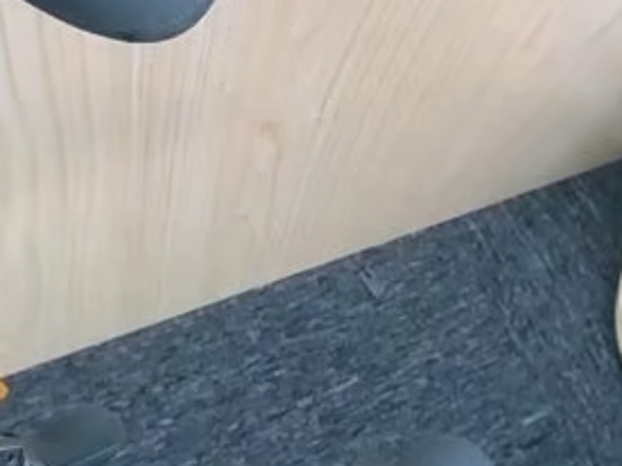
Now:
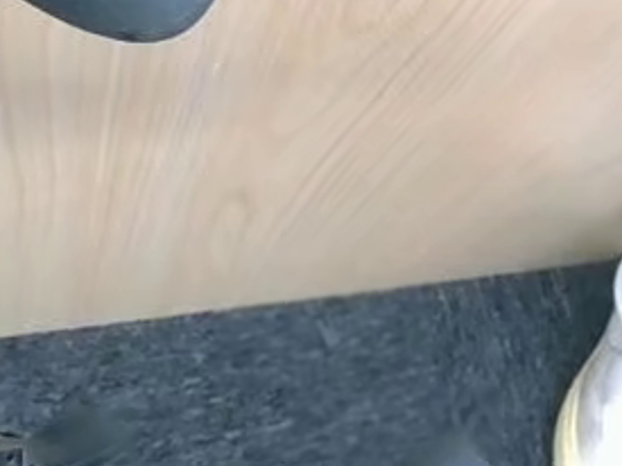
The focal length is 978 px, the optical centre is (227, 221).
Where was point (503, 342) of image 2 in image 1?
[542, 257]
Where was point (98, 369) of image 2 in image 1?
[158, 368]
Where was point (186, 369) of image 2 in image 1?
[244, 349]
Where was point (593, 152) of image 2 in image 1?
[592, 15]
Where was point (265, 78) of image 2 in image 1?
out of view
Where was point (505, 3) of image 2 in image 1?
out of view
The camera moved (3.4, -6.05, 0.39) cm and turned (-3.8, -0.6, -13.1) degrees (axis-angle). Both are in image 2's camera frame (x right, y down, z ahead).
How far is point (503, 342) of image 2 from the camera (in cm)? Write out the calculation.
Match in image 1: (542, 257)
Lens distortion: small
With the camera's turn undone = (542, 257) rotated by (3.8, 0.6, 13.1) degrees = (543, 264)
Parallax in y = 264 - 342 = -78 px
Pixels from centre = 264 - 221 = 43 px
Depth = (focal length · move down - pixels from centre · move ahead) / parallax = (978 · (-6.05) - 43 · 0.39) / (-78) = (-5916.9 - 16.77) / (-78) = -5933.67 / (-78) = 76.1 cm
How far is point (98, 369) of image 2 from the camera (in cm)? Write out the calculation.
Match in image 1: (158, 368)
Lens distortion: small
With the camera's turn undone = (158, 368) rotated by (3.8, 0.6, 13.1) degrees = (145, 285)
Parallax in y = 285 - 369 = -84 px
Pixels from centre = 285 - 221 = 64 px
Depth = (focal length · move down - pixels from centre · move ahead) / parallax = (978 · (-6.05) - 64 · 0.39) / (-84) = (-5916.9 - 24.96) / (-84) = -5941.86 / (-84) = 70.7 cm
